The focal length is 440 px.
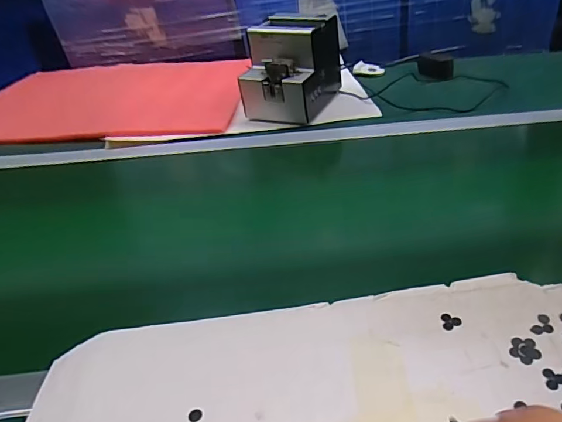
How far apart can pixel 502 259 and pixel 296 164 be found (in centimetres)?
61.1

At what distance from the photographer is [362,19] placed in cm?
108.9

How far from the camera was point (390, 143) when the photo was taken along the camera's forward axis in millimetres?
1209

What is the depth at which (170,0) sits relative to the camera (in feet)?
3.523

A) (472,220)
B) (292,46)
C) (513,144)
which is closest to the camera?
(292,46)

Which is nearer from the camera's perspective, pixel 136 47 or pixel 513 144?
pixel 513 144

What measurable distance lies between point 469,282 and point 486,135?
74.5 centimetres

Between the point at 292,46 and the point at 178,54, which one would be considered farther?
the point at 178,54

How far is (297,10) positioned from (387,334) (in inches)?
36.03

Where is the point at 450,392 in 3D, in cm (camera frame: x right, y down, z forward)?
(13.8, 14.8, 33.5)

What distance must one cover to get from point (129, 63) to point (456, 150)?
84.5cm

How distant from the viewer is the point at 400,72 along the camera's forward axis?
98.0cm

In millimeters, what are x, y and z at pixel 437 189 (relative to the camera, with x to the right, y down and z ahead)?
(432, -61, 1155)

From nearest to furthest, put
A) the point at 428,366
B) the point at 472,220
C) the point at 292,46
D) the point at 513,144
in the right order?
the point at 428,366 < the point at 292,46 < the point at 513,144 < the point at 472,220

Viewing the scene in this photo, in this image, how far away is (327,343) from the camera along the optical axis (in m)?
0.389

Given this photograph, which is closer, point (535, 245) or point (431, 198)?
point (535, 245)

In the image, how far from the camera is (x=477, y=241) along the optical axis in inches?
41.59

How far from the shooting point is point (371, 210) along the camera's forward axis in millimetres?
1244

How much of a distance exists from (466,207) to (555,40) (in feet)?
2.194

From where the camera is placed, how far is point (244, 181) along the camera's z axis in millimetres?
1250

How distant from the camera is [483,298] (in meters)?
0.400

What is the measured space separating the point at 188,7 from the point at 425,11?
0.570 m

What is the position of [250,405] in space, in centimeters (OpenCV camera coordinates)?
(-2.3, 15.6, 35.6)
